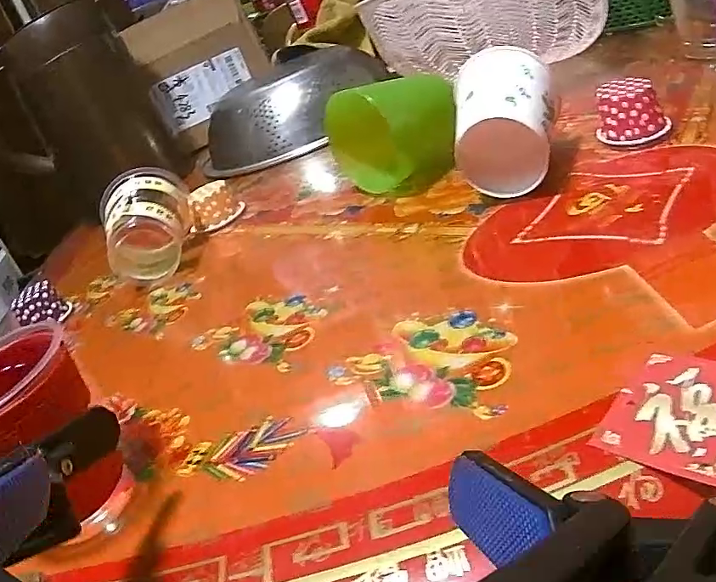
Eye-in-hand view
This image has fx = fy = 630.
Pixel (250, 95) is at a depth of 0.625 meters.
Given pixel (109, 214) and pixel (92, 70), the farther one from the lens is pixel (92, 70).
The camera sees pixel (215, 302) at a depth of 0.386 meters.
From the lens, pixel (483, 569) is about 0.168 meters away.
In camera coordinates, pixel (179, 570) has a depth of 0.203 meters.
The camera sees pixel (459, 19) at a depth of 0.467 meters.
